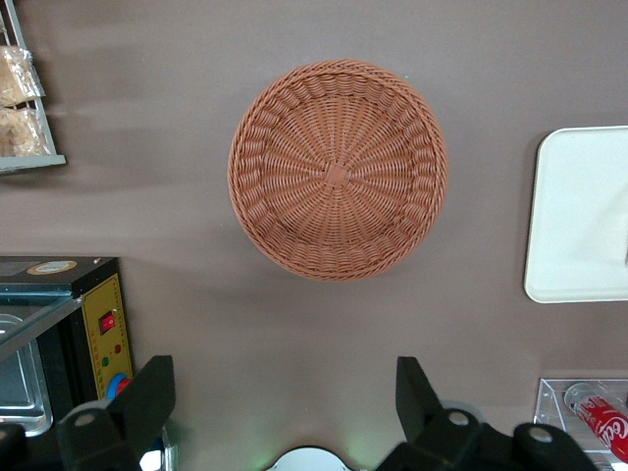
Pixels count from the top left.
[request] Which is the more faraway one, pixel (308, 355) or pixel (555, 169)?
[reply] pixel (308, 355)
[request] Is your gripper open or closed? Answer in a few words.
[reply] It is open.
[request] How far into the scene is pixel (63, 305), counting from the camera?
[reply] 18.6 in
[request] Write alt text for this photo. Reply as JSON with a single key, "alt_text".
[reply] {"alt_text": "Overhead view of a grey surface with a round brown wicker basket, a white rectangular tray, a red can in a clear container, a black and yellow appliance, and bagged items on a rack, with dark gripper fingers at the bottom."}
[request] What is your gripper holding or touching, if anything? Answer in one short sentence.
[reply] My gripper isn't holding or touching anything.
